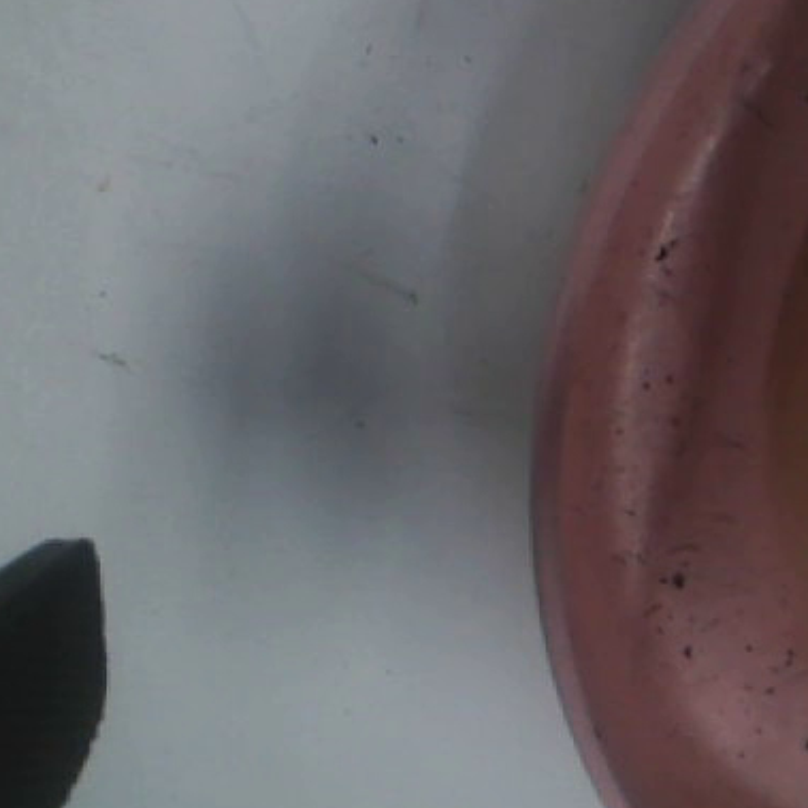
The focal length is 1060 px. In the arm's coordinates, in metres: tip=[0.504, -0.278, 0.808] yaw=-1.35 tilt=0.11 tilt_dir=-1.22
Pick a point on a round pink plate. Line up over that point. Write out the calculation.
Round pink plate: at (681, 510)
Going straight down, the gripper lands at: (449, 431)
Offset right in the image ≈ 0.035 m
Offset up in the image ≈ -0.012 m
Image right, in the arm's axes = (cos(yaw), sin(yaw)) = (cos(-1.35), sin(-1.35)) = (0.219, -0.976)
Image up, in the arm's axes = (-sin(yaw), cos(yaw)) = (0.976, 0.219)
Move = offset right × image right + offset up × image up = 0.035 × (0.219, -0.976) + (-0.012) × (0.976, 0.219) = (-0.004, -0.037) m
Target = tip + move = (0.504, -0.278) + (-0.004, -0.037) = (0.500, -0.315) m
Length of the move = √((-0.004)² + (-0.037)²) = 0.037 m
Already lined up (within 0.02 m)? 0.037 ≥ 0.02, so no
